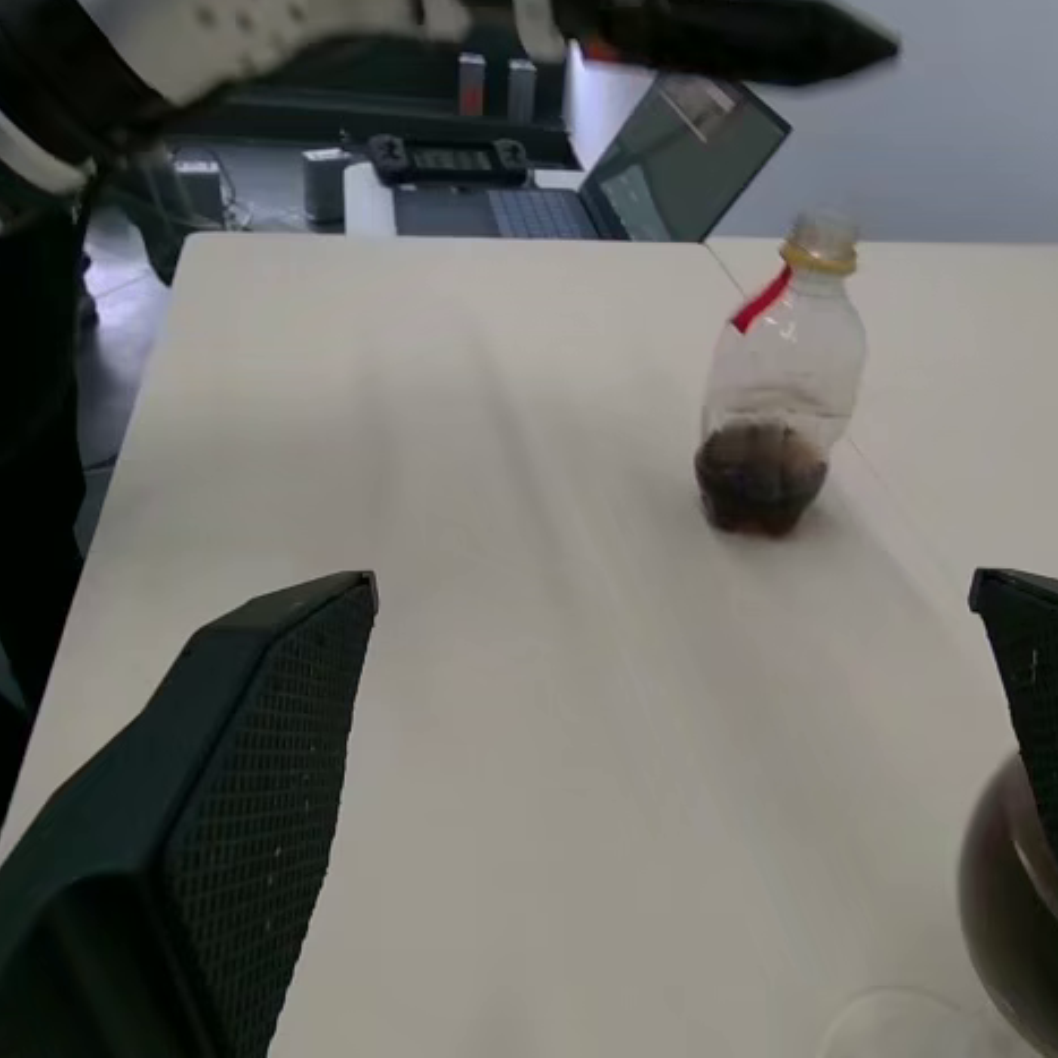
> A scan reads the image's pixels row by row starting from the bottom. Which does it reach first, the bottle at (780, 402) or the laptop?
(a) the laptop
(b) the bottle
b
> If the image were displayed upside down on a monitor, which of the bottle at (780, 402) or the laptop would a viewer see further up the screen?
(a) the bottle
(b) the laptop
a
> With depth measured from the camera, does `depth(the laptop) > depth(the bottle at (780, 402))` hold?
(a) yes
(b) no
a
